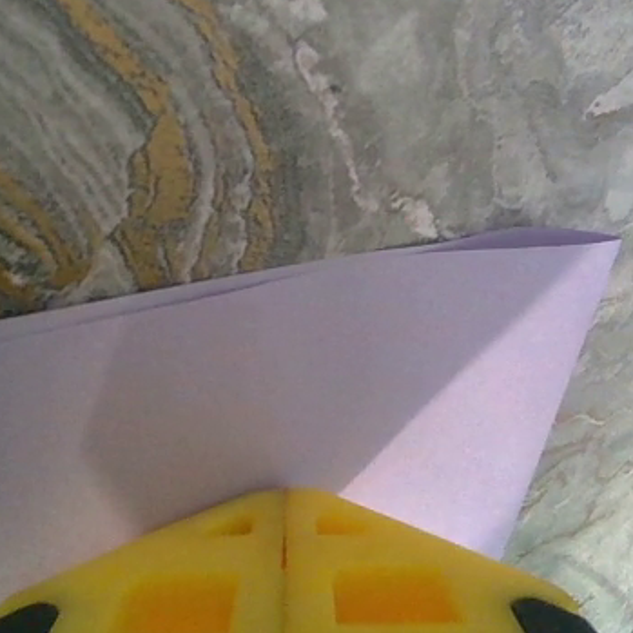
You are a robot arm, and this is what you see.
<question>How far is it, along the gripper's heading, from the fingertips to the paper @ x=394, y=378?</question>
<answer>1.0 cm</answer>
<question>To center the paper @ x=394, y=378 on the gripper's axis, what sideways and vertical motion is required?</question>
<answer>right by 1.5 cm / up by 1.7 cm</answer>
